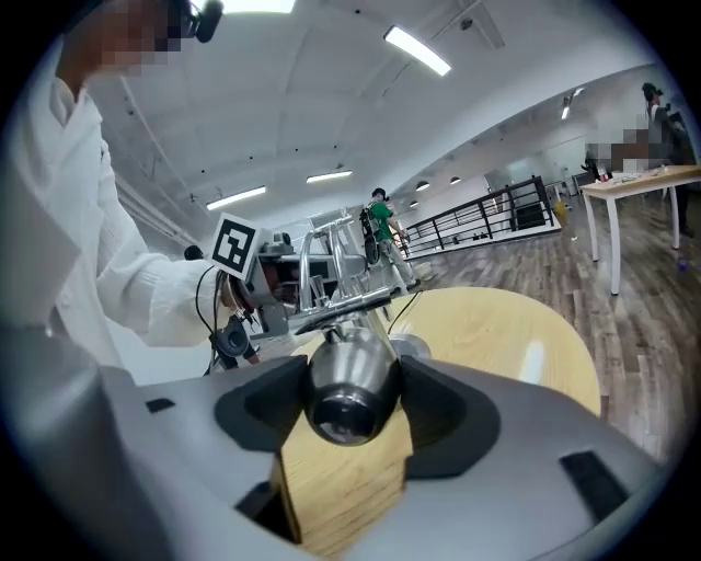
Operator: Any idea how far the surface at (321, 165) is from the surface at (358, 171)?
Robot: Approximately 143 cm
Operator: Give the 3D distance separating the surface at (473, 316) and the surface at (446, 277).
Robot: Approximately 243 cm
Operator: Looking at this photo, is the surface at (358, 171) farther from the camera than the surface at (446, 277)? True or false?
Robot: True
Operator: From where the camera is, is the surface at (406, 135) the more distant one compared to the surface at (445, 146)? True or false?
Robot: True
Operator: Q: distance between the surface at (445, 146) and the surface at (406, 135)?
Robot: Approximately 108 cm
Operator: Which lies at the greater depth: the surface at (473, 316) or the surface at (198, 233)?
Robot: The surface at (198, 233)
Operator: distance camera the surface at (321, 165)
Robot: Approximately 426 cm
